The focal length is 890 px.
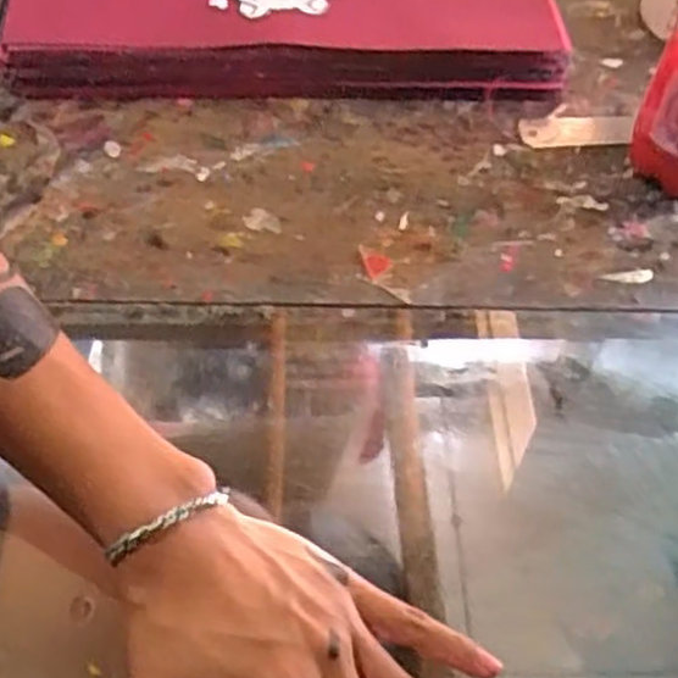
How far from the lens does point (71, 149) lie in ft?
1.78

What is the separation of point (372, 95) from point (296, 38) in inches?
2.40

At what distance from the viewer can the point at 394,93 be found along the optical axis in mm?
586

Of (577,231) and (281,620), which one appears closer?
(281,620)

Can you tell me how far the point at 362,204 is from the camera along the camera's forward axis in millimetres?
532

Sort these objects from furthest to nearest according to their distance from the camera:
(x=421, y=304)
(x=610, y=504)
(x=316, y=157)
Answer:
(x=316, y=157) > (x=421, y=304) > (x=610, y=504)

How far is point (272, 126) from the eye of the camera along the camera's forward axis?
22.30 inches

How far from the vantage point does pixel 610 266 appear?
1.691 feet

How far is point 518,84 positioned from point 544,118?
2.8 cm

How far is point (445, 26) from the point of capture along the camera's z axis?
568mm

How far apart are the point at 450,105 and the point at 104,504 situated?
36.4cm

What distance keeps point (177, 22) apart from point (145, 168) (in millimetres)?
102

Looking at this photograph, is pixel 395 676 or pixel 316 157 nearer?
pixel 395 676

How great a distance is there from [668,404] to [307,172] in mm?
248

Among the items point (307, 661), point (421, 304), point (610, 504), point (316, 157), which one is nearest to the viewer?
point (307, 661)

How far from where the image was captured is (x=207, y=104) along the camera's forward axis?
57.2cm

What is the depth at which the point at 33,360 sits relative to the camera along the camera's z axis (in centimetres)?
35.7

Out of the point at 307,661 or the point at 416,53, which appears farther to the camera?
the point at 416,53

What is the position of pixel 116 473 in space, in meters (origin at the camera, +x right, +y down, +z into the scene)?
(-0.088, 0.053, 0.353)

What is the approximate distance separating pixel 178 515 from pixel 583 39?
473 millimetres

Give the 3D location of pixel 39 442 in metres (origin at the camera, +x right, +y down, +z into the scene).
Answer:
(-0.119, 0.041, 0.354)

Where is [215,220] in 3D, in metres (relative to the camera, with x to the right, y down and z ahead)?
(-0.072, -0.069, 0.520)

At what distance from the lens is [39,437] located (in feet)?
1.16
